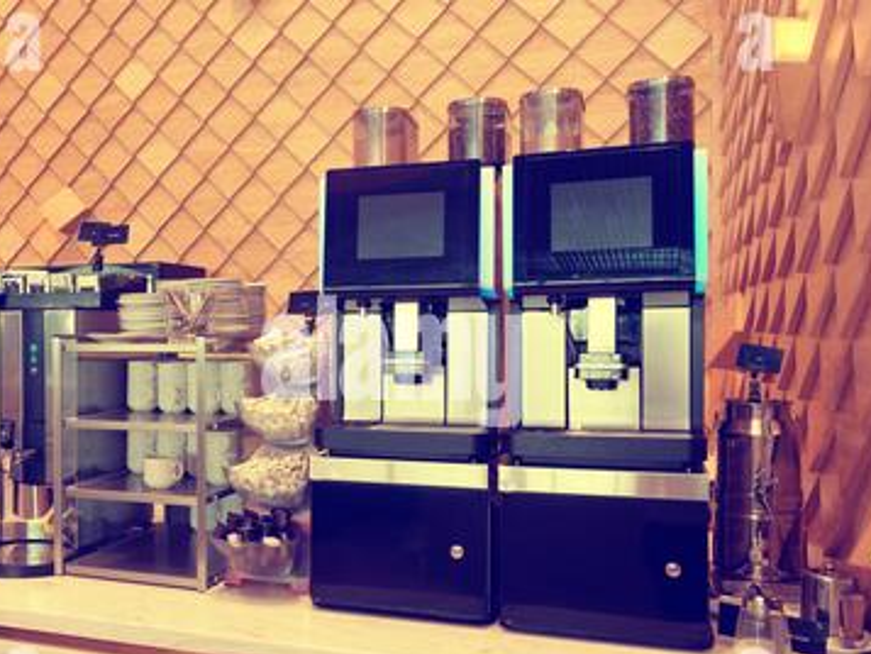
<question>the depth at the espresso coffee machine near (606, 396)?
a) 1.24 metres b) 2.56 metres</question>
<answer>b</answer>
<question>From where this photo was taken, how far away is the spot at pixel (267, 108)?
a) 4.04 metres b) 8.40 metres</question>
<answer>a</answer>
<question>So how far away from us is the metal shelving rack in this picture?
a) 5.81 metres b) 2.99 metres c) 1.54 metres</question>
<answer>b</answer>
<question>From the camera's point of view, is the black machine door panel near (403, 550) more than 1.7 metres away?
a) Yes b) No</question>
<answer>a</answer>
